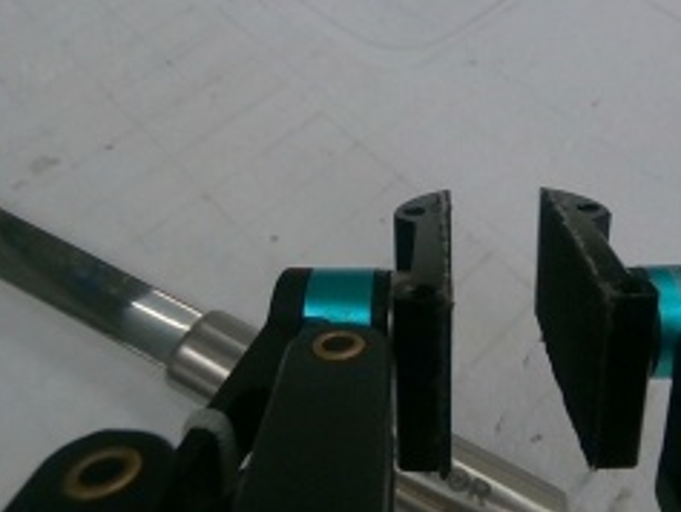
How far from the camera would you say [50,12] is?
25.4 cm

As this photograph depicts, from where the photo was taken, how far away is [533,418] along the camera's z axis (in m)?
0.155

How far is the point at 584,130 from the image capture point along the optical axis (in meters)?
0.199

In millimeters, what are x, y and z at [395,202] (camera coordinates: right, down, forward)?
(18, -17, 193)

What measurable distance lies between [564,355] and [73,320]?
0.143 meters

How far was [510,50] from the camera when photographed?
0.221m

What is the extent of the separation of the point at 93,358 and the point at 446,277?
12.8cm

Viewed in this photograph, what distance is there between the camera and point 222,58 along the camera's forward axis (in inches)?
9.17

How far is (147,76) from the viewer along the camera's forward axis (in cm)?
23.2

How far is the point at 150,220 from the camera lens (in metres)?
0.200

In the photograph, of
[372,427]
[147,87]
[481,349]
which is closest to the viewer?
[372,427]

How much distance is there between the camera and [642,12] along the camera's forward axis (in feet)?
0.739

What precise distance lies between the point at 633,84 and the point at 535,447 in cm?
13.4

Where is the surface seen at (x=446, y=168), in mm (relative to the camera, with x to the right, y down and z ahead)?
(35, -28, 197)

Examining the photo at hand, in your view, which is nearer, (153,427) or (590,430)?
(590,430)

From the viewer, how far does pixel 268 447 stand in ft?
0.194

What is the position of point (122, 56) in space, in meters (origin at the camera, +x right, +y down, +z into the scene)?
(-0.079, -0.074, 0.238)

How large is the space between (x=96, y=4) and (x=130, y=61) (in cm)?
3.9

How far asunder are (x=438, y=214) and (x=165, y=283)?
0.376ft

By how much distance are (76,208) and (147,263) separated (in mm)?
33

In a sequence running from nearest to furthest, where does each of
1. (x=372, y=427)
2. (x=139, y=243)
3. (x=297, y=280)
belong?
(x=372, y=427) < (x=297, y=280) < (x=139, y=243)

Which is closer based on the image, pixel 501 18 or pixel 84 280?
pixel 84 280

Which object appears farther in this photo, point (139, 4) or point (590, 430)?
point (139, 4)
